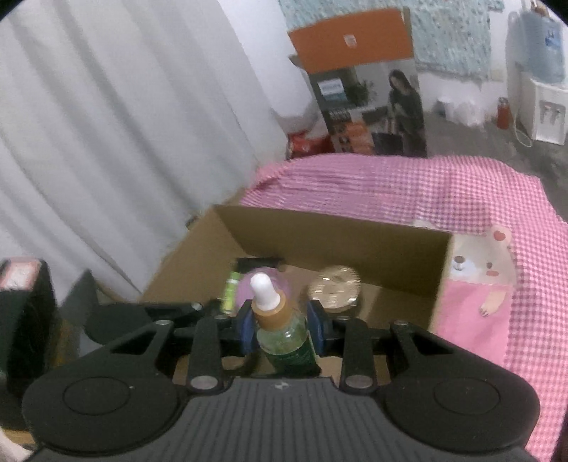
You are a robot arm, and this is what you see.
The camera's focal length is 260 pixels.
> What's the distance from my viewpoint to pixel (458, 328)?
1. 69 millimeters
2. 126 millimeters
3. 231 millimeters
3. 231 millimeters
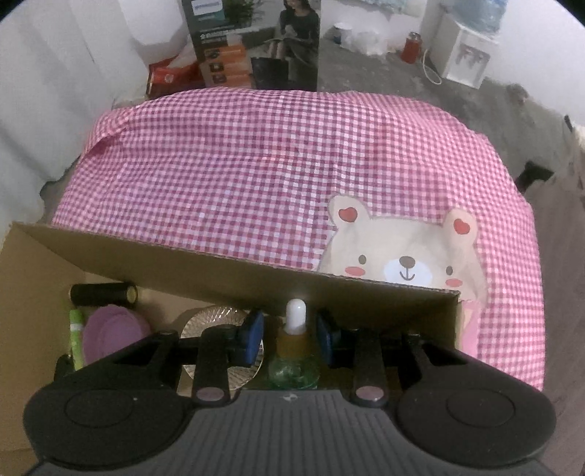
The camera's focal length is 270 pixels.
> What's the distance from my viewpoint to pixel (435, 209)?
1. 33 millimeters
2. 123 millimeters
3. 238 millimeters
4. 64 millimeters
3. 238 millimeters
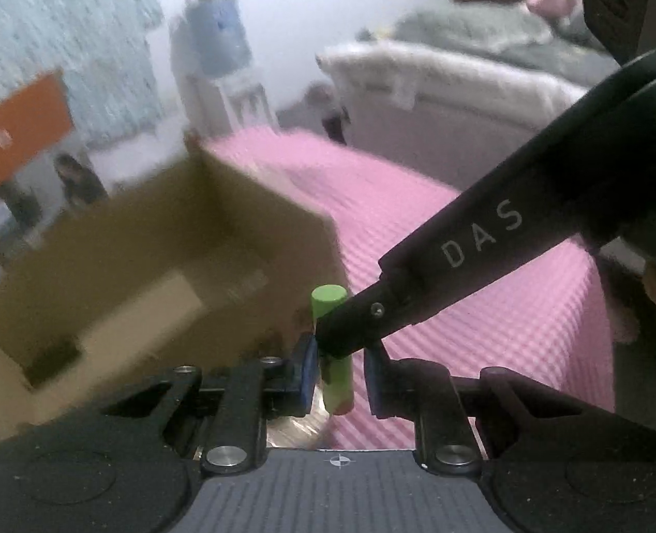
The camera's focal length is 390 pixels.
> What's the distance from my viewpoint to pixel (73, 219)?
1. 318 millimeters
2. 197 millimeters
1. 318 millimeters
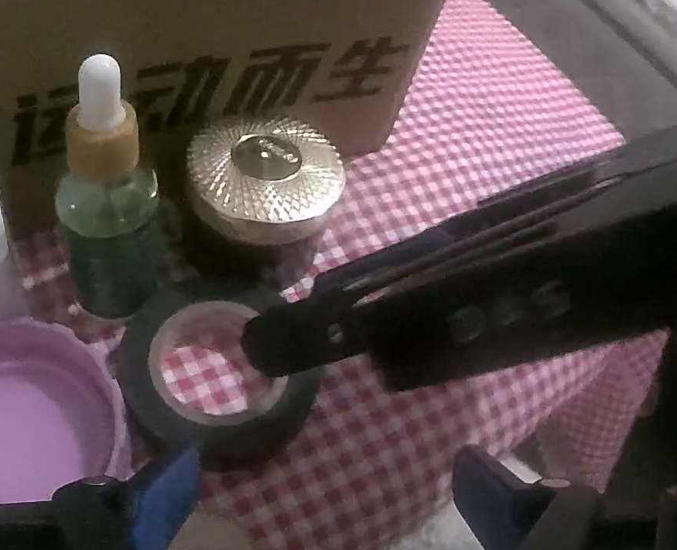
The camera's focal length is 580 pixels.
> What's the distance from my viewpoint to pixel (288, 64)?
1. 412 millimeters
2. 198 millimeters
2. 198 millimeters
